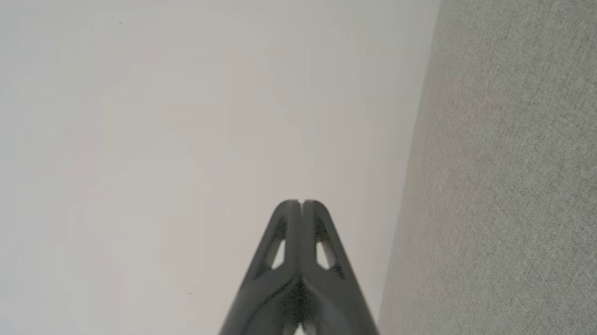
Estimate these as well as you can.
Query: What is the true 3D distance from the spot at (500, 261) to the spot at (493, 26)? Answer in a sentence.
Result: From the spot at (500, 261) to the spot at (493, 26) it is 14.3 centimeters.
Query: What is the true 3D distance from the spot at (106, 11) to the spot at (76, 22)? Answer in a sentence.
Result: From the spot at (106, 11) to the spot at (76, 22) it is 4.1 centimeters.
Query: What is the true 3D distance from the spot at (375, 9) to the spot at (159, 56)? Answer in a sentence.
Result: From the spot at (375, 9) to the spot at (159, 56) it is 30.1 centimeters.
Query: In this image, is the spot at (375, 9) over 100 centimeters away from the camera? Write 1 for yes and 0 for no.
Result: 0
